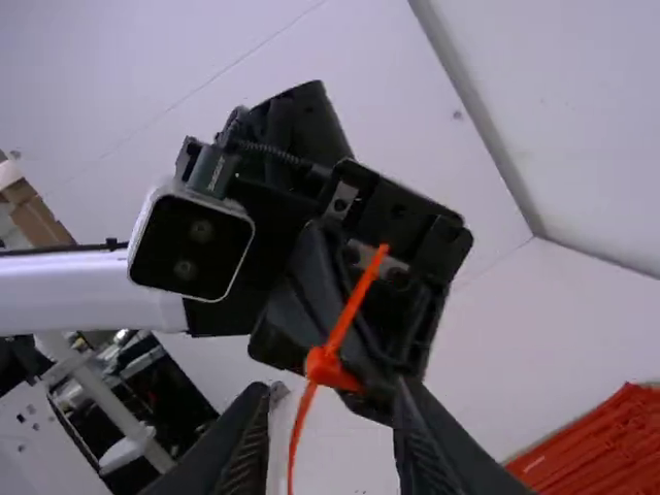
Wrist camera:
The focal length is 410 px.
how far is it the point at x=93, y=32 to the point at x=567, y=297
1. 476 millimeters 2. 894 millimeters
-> 2.
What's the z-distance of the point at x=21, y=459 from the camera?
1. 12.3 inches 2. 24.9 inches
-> 1.
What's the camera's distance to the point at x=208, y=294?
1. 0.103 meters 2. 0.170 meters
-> 2.
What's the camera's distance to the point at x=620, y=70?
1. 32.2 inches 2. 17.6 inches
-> 2.
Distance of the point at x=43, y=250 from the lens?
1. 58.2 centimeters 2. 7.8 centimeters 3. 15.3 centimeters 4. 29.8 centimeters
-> 4.
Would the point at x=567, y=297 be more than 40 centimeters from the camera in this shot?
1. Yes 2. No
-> 1.
